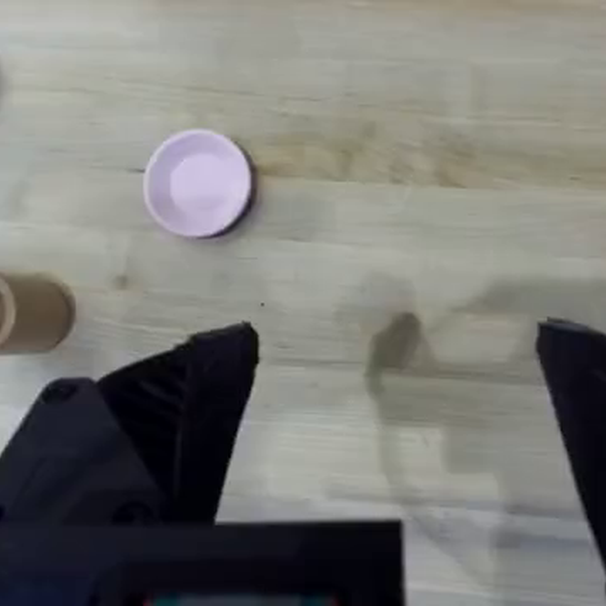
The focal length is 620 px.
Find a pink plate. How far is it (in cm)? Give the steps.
Location: (197, 182)
Endpoints: (143, 184), (255, 184)
Span in the image = 255 - 143 = 112 px
True span ≈ 8.2 cm
Depth = focal length × true span / span in the image = 620 × 8.2 / 112 = 45.4 cm
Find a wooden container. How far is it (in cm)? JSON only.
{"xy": [4, 315], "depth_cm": 44.3}
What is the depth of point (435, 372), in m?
0.43
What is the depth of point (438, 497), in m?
0.43
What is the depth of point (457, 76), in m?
0.45
